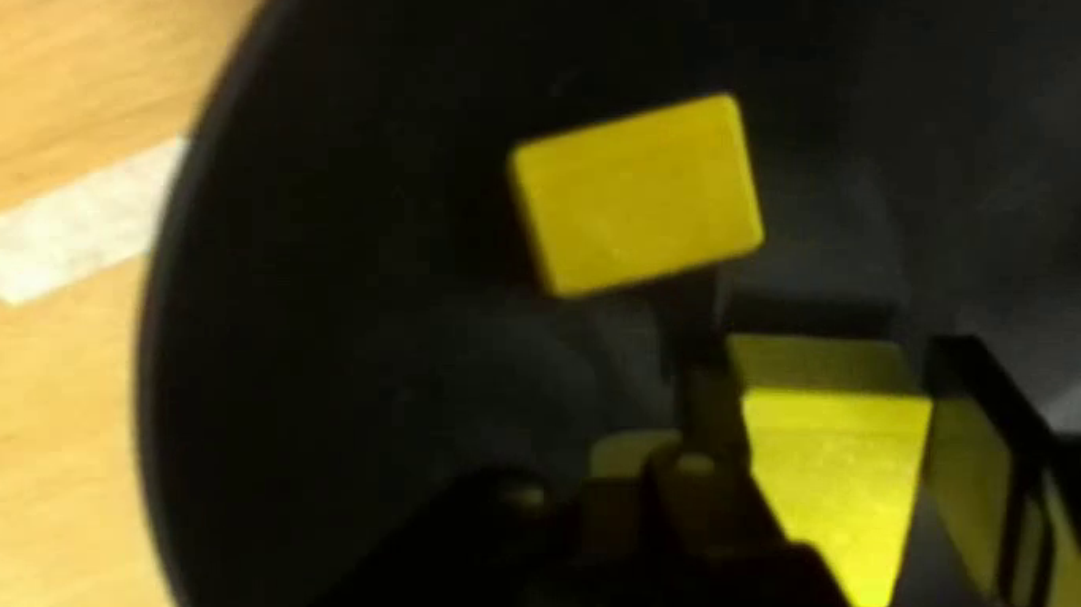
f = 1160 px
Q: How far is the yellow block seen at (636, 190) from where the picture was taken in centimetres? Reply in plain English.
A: Maybe 13.5 cm.
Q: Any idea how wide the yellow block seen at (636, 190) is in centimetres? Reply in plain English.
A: Something like 2.7 cm.
